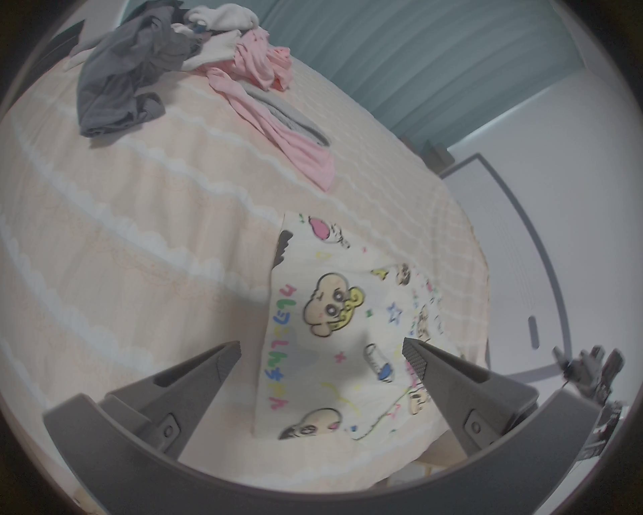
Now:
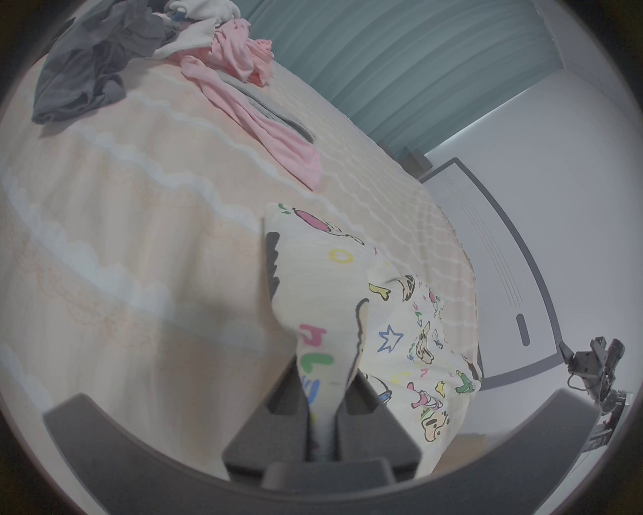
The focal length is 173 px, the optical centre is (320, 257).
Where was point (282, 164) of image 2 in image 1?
[299, 169]
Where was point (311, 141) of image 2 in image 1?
[327, 144]
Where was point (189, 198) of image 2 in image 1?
[231, 201]
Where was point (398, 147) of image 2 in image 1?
[421, 141]
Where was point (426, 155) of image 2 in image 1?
[448, 149]
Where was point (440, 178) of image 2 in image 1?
[462, 174]
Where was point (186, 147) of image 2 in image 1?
[224, 160]
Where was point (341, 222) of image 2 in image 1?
[348, 219]
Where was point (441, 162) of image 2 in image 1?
[463, 157]
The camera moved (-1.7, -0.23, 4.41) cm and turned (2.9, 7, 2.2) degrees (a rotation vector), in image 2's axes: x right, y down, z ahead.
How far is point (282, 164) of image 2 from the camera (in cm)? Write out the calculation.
Match in image 1: (299, 169)
Lens distortion: too large to triangulate
Depth ≈ 17.8 cm
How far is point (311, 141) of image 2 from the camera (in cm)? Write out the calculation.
Match in image 1: (327, 144)
Lens distortion: too large to triangulate
Depth ≈ 26.7 cm
